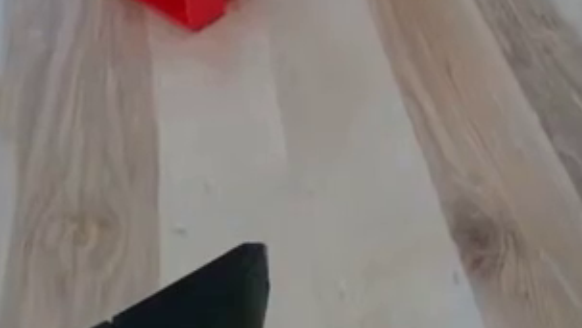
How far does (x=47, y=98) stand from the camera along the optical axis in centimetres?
24.9

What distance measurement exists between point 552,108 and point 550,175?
0.031m

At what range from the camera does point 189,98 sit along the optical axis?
0.784 feet

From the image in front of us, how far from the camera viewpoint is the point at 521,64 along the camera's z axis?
228mm

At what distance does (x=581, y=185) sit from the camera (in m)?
0.189

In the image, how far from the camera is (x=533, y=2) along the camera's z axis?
0.821 feet

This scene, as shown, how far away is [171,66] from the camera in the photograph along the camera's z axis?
252 mm

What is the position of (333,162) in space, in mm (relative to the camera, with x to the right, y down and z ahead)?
(15, -1, 210)

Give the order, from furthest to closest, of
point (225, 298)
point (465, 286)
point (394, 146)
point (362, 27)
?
point (362, 27)
point (394, 146)
point (465, 286)
point (225, 298)

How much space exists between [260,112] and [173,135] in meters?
0.031

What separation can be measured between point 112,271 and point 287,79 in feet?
0.303

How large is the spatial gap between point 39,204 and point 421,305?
0.417 feet

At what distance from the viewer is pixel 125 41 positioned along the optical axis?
266 mm

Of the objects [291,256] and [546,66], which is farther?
[546,66]

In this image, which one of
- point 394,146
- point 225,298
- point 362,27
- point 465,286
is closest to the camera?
point 225,298

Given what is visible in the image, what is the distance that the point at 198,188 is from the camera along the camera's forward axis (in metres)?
0.210

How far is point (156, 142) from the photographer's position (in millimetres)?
227

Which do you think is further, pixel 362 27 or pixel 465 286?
pixel 362 27

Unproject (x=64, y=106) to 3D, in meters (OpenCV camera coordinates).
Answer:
(-0.082, -0.021, 0.244)

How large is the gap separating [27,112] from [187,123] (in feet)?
0.201

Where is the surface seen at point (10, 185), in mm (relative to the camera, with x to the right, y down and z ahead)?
(-91, 7, 223)

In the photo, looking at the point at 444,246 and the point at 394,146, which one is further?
the point at 394,146

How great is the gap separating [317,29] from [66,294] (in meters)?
0.134
